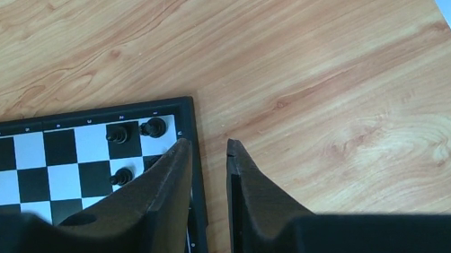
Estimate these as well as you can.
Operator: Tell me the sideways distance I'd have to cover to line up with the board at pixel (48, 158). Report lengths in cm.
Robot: Left: 15.5 centimeters
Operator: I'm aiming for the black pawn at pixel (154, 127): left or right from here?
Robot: Left
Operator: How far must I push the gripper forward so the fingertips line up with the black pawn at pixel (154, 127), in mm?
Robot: 110 millimeters
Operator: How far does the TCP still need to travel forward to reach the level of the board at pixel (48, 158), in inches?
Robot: 4.1 inches
